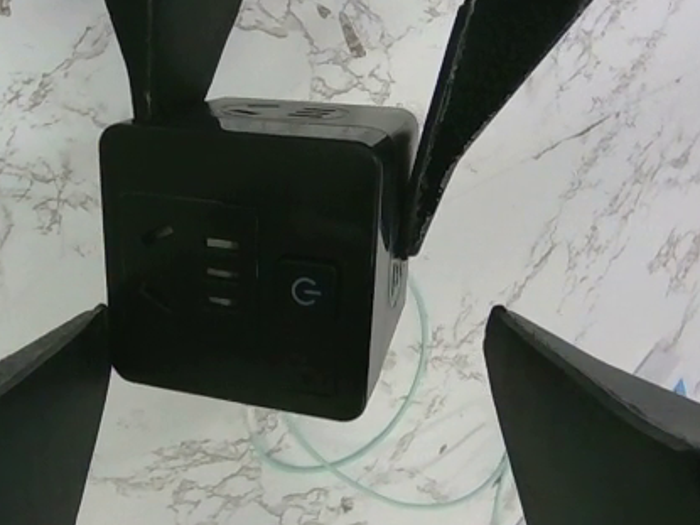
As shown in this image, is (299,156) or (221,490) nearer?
(299,156)

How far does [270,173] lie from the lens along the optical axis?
125 mm

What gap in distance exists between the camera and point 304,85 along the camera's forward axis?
1.070 ft

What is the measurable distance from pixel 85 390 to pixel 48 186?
0.531ft

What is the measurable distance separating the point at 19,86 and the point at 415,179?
182 mm

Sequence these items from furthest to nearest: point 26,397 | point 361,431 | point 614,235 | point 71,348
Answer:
point 614,235 > point 361,431 > point 71,348 > point 26,397

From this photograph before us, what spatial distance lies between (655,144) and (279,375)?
48.7cm

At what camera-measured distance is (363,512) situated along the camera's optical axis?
1.424 feet

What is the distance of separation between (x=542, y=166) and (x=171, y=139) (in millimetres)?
373

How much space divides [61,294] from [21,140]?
0.222 feet

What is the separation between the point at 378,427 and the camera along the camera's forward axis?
1.386ft

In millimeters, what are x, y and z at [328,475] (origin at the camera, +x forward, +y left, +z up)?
(405, 14, -129)

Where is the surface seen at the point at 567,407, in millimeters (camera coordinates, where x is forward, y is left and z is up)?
(107, -34, -23)

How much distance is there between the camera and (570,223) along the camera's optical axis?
494mm

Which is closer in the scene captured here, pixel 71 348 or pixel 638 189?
pixel 71 348

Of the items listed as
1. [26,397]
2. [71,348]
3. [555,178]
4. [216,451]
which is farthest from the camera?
[555,178]

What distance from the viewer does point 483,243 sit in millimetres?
439

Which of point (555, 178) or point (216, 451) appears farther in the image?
point (555, 178)

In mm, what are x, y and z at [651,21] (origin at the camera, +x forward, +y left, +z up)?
(495, -224, 179)

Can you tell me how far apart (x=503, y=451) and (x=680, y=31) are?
0.354 meters

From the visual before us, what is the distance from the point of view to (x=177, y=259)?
0.137m

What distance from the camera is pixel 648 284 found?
0.588 m

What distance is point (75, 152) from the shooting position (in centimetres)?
26.7
